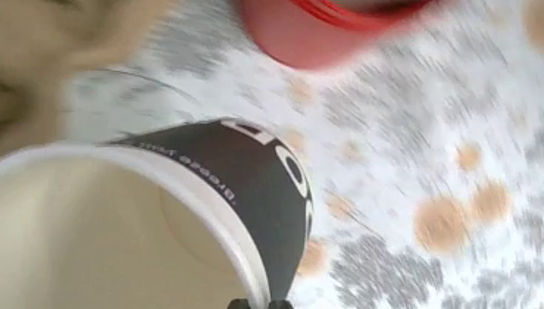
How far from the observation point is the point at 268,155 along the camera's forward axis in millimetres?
187

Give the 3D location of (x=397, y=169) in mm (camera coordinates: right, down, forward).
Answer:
(91, 12, 460)

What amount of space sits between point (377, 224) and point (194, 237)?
0.892 ft

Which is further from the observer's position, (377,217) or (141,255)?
(377,217)

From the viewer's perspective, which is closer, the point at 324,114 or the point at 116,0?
the point at 116,0

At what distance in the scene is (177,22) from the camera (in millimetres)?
435

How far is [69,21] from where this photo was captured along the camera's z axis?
37.7 centimetres

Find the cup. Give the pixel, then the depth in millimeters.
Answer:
[105, 271], 188 millimeters

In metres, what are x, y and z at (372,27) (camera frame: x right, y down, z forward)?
(0.047, -0.059, 0.305)

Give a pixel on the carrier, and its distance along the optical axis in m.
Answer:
(0, 13), 0.342 m

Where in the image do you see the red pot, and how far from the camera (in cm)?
(318, 5), 30.2 cm

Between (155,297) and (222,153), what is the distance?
0.059 meters

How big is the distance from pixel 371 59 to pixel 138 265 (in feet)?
0.989

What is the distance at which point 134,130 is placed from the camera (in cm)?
42.9

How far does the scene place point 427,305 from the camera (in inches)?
18.22

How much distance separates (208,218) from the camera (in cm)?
13.1

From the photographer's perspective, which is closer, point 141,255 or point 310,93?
point 141,255

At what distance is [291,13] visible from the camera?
1.090 ft

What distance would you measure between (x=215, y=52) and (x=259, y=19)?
0.057m

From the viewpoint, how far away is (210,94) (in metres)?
0.438
